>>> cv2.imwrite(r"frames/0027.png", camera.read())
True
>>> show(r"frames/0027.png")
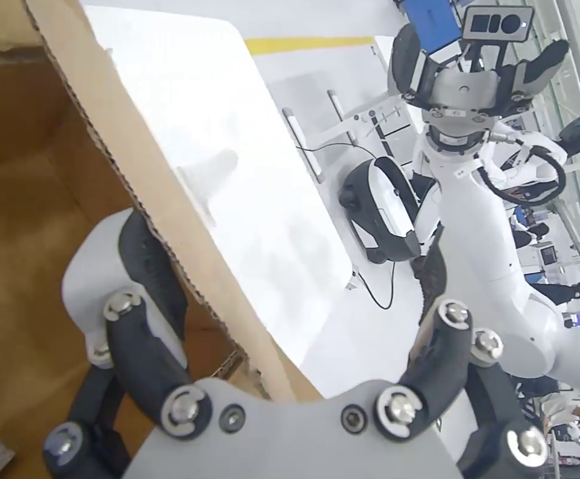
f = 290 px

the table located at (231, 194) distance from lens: 44.2 cm
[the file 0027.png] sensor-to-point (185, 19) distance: 43.9 cm
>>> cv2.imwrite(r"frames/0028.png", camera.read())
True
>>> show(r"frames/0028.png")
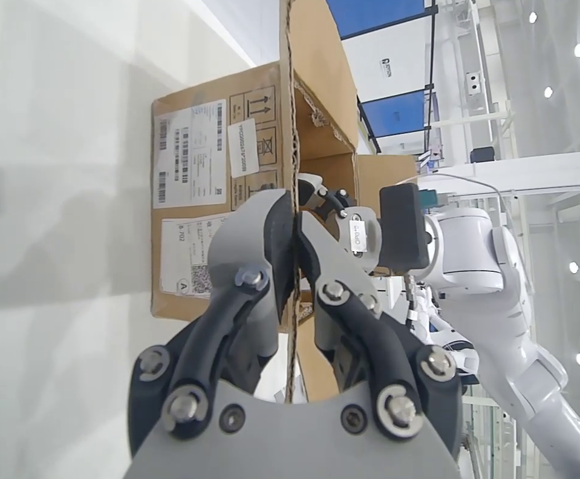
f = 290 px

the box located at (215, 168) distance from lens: 26.7 cm
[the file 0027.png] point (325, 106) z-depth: 216.2 cm
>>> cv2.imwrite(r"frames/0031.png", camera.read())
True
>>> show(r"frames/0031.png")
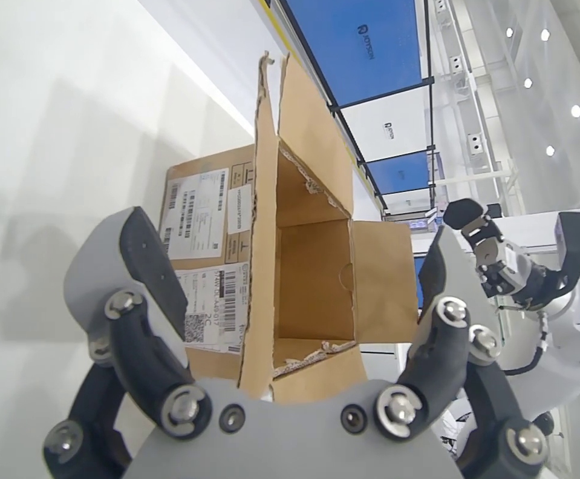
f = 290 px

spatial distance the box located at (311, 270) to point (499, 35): 757.5 cm
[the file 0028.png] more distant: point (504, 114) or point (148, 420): point (504, 114)
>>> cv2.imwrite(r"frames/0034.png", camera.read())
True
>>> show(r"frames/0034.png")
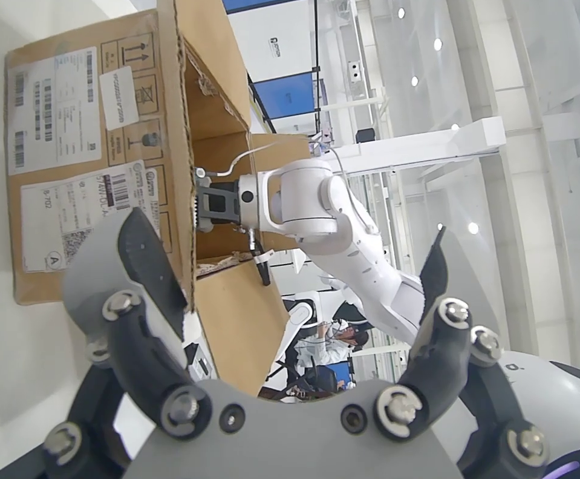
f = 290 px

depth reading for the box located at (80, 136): 23.2 cm
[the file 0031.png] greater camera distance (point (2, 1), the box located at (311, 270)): the box located at (311, 270)
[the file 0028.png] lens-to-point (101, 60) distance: 25.1 cm
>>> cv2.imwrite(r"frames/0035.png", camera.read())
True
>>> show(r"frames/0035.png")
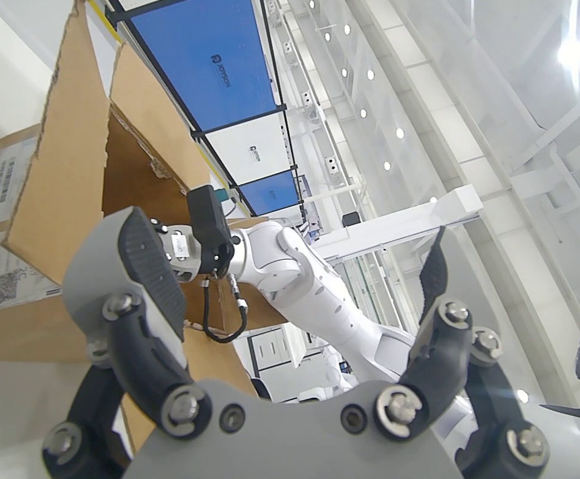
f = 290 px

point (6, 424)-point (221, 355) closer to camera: point (6, 424)
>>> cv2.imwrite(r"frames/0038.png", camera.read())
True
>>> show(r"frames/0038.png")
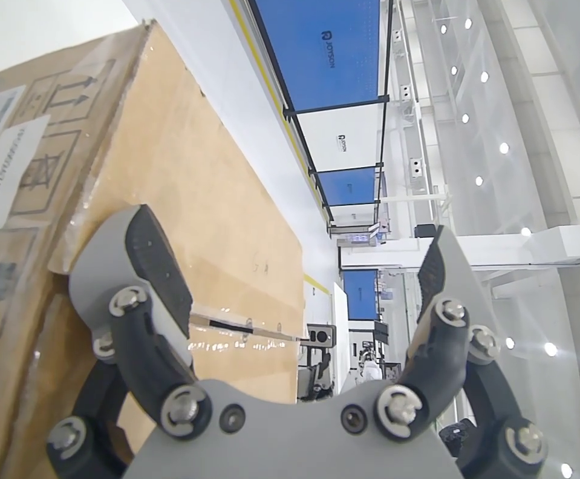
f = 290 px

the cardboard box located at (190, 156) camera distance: 14.8 cm
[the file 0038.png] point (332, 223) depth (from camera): 602.8 cm
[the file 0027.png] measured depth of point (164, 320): 8.4 cm
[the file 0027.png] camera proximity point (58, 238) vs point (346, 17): point (58, 238)
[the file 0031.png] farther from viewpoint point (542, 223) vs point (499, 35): point (499, 35)
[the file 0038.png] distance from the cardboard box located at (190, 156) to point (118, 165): 4.9 cm
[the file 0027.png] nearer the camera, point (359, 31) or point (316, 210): point (316, 210)
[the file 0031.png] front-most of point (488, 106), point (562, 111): point (562, 111)
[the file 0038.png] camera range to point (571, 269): 398.0 cm
